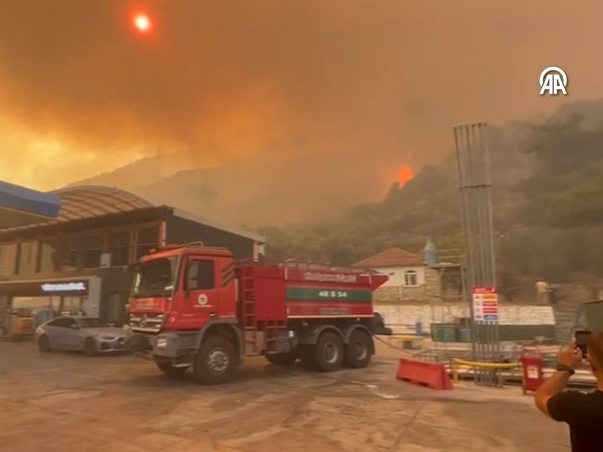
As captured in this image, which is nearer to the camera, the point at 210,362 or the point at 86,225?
the point at 210,362

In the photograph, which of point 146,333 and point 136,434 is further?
point 146,333

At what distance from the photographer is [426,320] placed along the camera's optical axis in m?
31.2

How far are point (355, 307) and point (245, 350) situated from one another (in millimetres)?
4170

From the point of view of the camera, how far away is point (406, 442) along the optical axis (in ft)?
20.9

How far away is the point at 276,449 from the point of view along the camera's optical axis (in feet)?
19.5

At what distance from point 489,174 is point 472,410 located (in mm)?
5790

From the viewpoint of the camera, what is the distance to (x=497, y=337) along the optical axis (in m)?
11.6

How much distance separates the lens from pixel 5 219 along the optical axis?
1736 centimetres

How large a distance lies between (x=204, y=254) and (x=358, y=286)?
5427mm

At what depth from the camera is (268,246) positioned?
73.4 metres

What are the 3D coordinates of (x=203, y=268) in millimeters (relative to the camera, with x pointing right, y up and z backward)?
(-2260, -968, -10658)

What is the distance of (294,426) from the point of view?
7.10m

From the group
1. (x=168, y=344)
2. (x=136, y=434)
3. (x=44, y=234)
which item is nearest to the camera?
(x=136, y=434)

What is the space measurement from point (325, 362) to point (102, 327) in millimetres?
9415

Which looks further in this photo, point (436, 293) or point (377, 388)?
point (436, 293)

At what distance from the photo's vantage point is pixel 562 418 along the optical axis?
91.5 inches

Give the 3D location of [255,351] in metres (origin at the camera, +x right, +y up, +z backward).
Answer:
(-1.11, -3.03, -11.23)

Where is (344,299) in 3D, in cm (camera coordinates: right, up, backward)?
(124, -215, -1371)

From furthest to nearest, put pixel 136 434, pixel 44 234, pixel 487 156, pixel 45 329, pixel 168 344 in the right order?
pixel 44 234
pixel 45 329
pixel 487 156
pixel 168 344
pixel 136 434

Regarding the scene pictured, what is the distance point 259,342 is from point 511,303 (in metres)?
29.3

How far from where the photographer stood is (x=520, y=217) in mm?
68494

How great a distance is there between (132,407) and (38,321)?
65.6 feet
